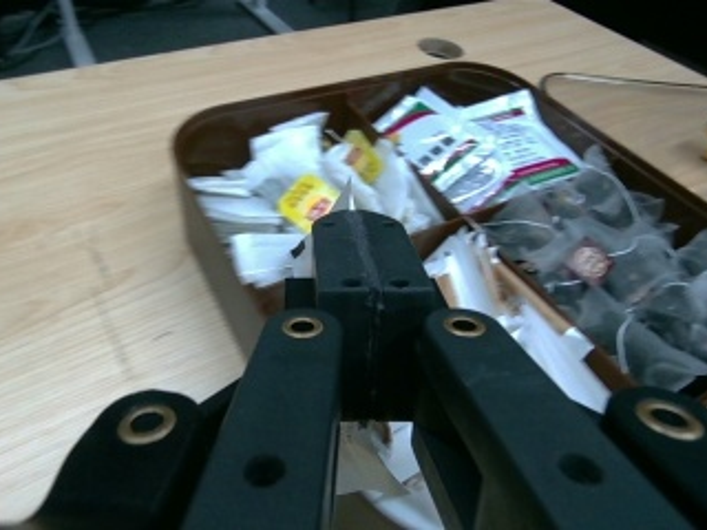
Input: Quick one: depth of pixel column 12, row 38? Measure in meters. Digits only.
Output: 1.614
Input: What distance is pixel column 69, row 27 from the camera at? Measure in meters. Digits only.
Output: 1.660
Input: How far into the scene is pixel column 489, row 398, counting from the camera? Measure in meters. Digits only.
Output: 0.063
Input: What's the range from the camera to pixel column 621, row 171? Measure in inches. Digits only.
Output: 11.9
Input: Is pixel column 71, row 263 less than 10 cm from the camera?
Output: Nope
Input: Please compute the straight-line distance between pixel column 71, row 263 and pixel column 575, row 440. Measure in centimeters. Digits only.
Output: 27.9
